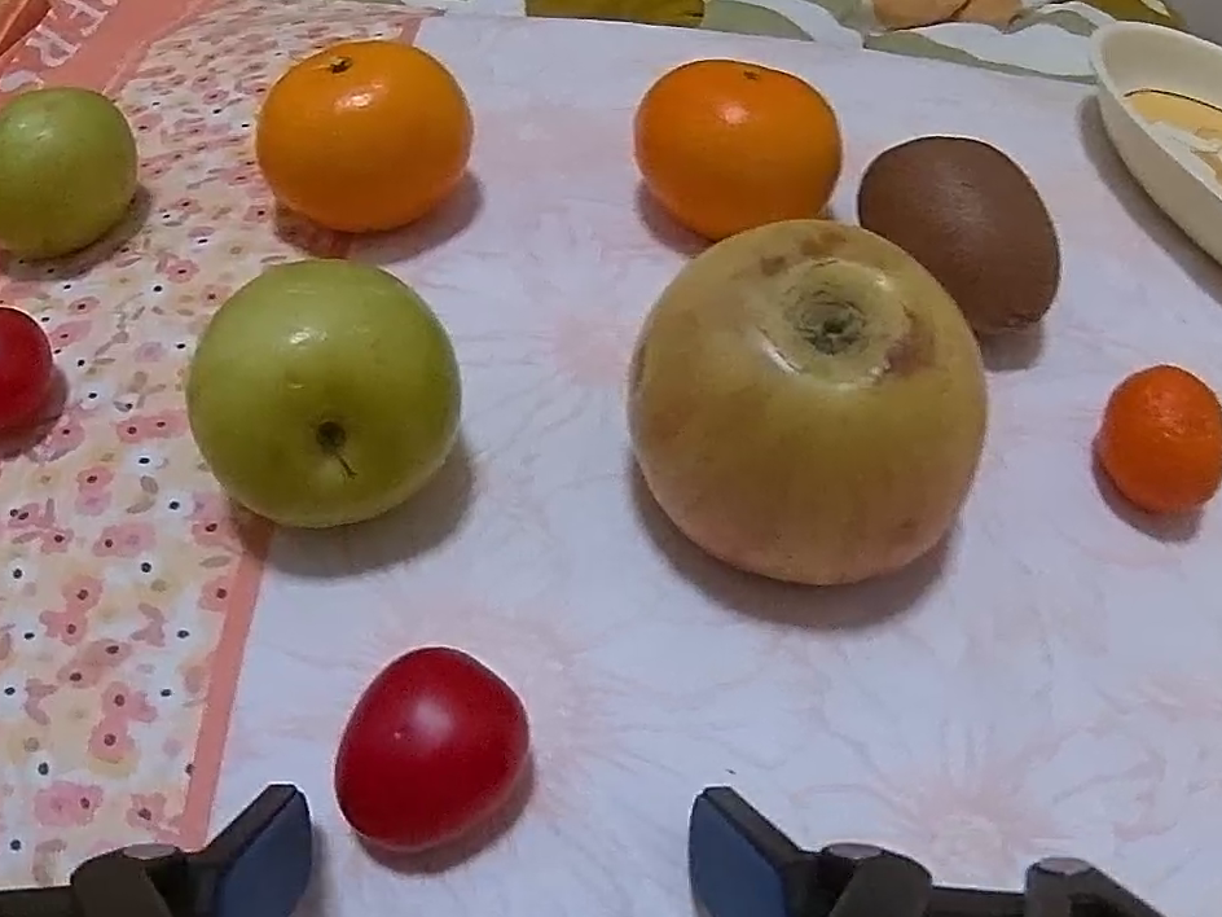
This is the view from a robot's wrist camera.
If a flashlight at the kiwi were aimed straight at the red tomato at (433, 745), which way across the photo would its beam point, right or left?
Left
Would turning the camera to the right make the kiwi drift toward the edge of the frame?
No
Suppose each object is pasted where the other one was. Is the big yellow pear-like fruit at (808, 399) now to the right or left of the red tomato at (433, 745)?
Left
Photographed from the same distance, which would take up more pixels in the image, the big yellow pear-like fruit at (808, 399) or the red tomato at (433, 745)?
The big yellow pear-like fruit
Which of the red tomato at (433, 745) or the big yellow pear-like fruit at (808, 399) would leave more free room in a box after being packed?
The red tomato
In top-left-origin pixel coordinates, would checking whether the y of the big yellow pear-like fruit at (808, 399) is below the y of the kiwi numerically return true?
No
